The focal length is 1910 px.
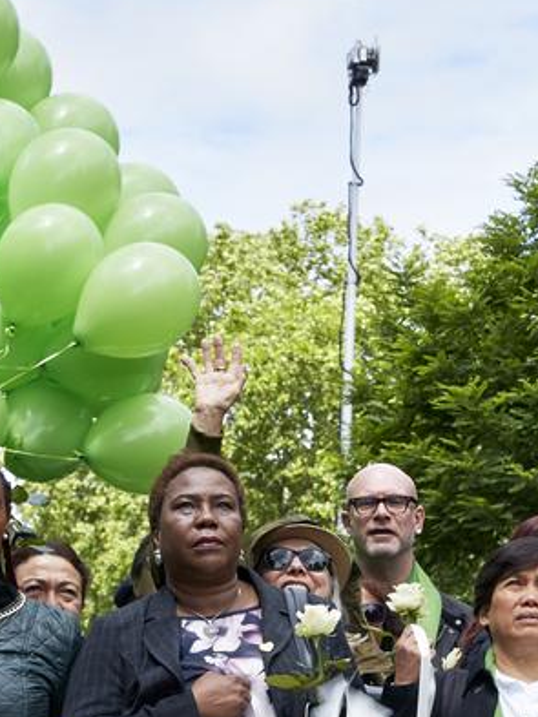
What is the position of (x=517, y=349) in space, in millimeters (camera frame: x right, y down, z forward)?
(2409, -86, 18689)

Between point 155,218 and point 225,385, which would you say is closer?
point 225,385

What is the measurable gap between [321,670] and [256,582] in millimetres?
661

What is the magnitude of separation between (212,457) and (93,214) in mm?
2534

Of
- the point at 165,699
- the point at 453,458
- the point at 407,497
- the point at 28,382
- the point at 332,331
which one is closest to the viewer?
the point at 165,699

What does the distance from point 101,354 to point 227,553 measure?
2.46 m

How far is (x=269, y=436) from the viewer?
2417cm

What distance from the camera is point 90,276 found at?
6206 millimetres

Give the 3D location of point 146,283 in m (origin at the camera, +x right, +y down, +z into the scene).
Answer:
(-0.39, -0.24, 6.05)

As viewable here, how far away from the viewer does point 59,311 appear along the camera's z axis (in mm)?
6249

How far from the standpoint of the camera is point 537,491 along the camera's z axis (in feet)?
54.8

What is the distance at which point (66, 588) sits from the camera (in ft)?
16.8

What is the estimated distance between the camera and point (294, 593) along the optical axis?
401 centimetres

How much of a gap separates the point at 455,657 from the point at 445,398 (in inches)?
538

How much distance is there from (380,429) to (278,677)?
16041mm

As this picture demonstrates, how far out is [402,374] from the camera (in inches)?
757

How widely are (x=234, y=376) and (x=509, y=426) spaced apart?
39.1 ft

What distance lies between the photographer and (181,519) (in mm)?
3923

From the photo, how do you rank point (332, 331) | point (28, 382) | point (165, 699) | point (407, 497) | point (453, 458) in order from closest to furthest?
point (165, 699) → point (407, 497) → point (28, 382) → point (453, 458) → point (332, 331)

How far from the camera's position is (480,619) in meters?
4.16

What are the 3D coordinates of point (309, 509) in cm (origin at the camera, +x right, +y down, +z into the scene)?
(48, 181, 2281)

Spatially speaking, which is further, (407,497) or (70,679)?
(407,497)

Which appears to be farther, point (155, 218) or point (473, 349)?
point (473, 349)
